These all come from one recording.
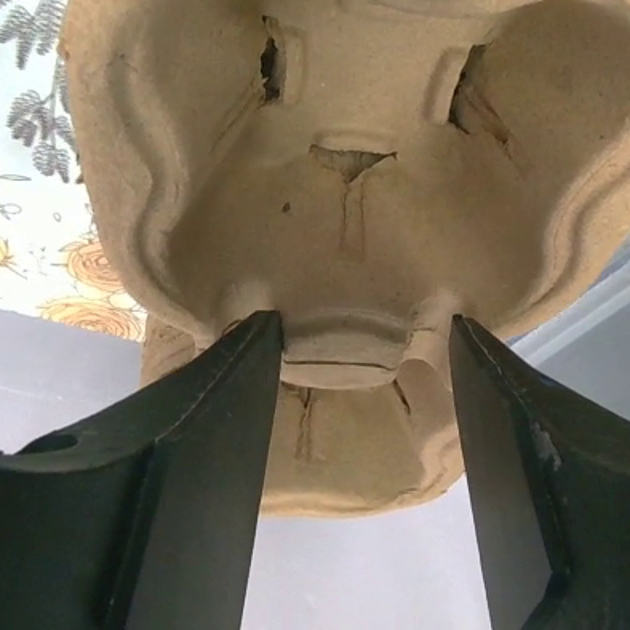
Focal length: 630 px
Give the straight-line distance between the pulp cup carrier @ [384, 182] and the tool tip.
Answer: 1.5 inches.
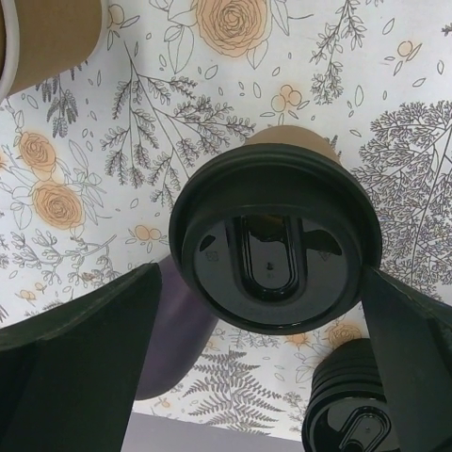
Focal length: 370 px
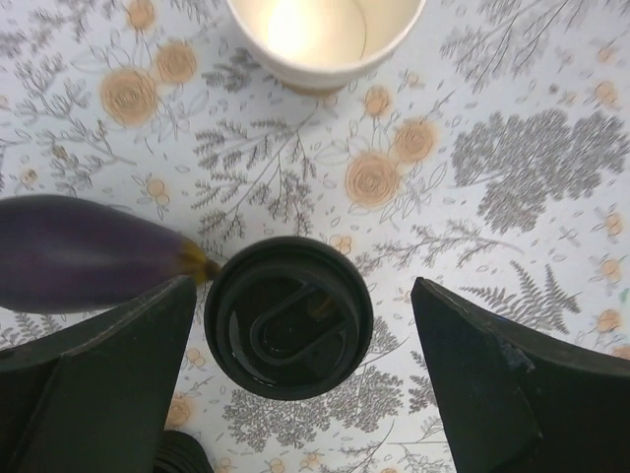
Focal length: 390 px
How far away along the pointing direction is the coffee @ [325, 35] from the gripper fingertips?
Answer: 7.5 inches.
